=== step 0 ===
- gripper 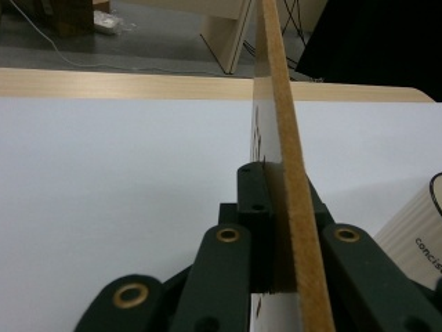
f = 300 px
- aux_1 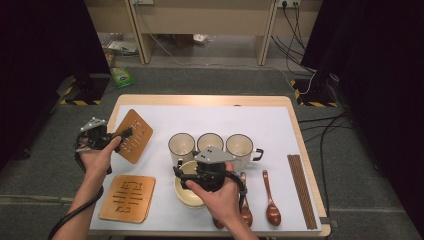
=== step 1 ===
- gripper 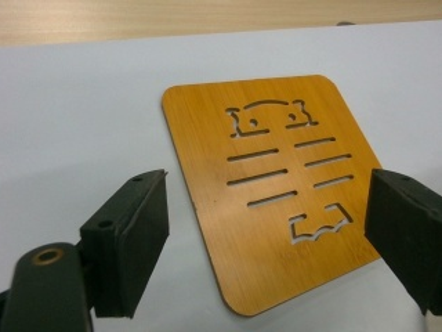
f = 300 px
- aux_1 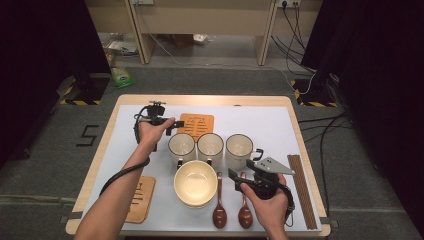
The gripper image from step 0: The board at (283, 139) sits 7.4 centimetres from the camera.
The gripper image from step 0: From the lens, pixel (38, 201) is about 22.3 centimetres away.
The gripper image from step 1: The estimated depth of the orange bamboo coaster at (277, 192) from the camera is 17.8 centimetres.
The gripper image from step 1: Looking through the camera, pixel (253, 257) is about 15.7 centimetres away.
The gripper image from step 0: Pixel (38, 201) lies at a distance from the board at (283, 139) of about 21.0 centimetres.
